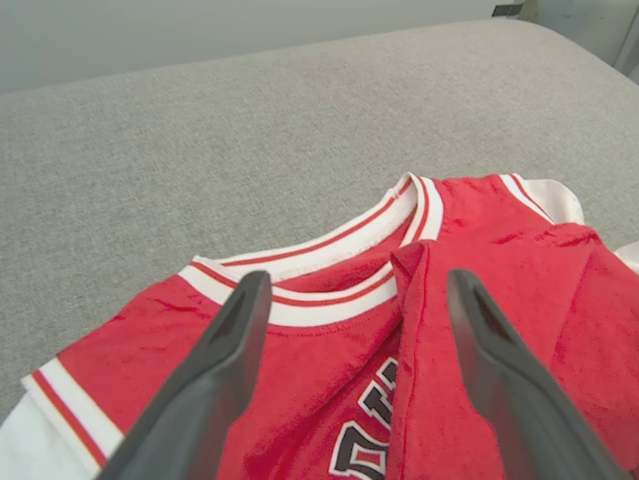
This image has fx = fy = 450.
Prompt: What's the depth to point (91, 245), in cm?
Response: 24.5 cm

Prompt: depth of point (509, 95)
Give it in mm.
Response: 417 mm

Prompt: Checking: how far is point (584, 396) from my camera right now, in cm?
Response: 19.0 cm

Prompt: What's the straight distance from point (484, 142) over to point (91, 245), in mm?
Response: 294 mm

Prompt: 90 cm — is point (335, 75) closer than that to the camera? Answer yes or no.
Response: yes

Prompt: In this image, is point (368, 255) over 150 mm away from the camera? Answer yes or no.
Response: yes

